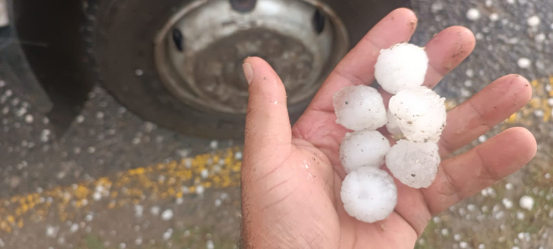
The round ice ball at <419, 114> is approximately 31 mm in width.
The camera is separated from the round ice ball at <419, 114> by 323 mm.
